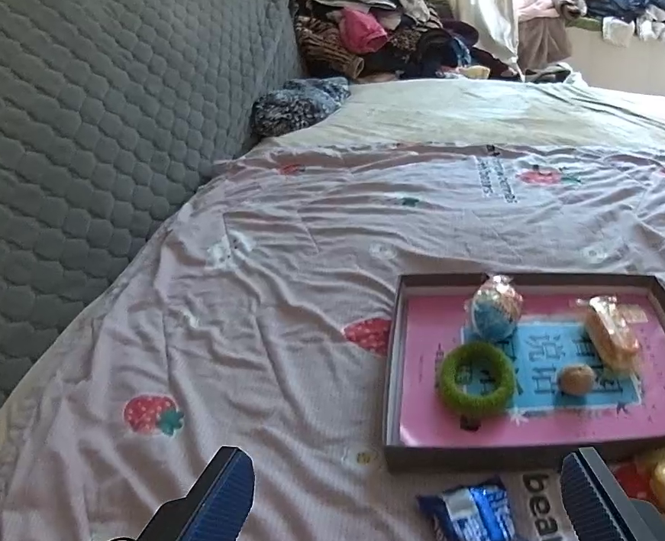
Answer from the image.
Q: Say the depth of point <458, 196>. I need it in cm.
A: 72
Q: Can you tell how far point <427, 16> is from the camera, in cm?
A: 185
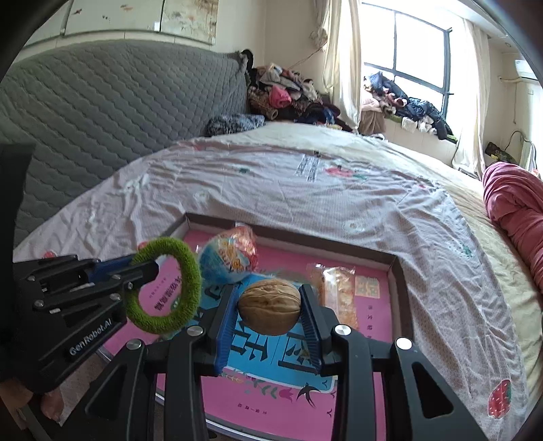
Q: Say the depth of point <347, 161>. I need it in cm.
A: 60
Q: Can you tell how far point <275, 252> is from the camera, in cm?
A: 27
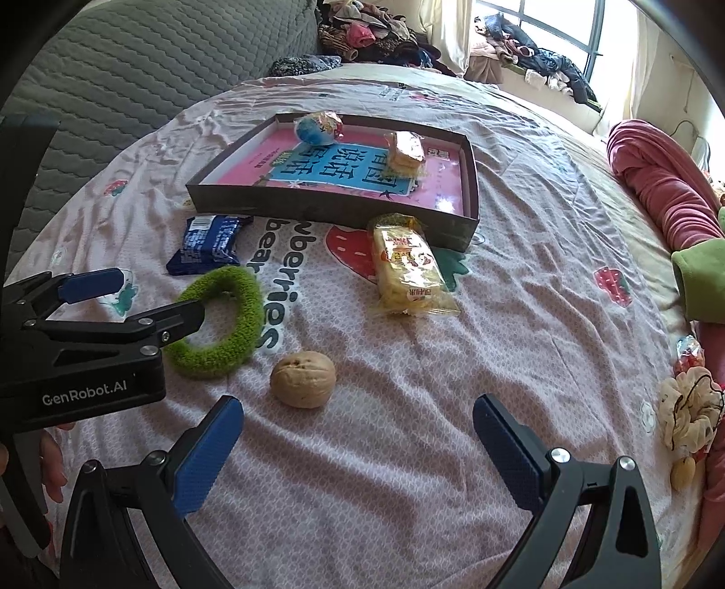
Q: Say the depth of point <185, 273>. I need it in cm.
A: 21
Q: Can you tell how far point <383, 549> is from the camera, in cm?
A: 10
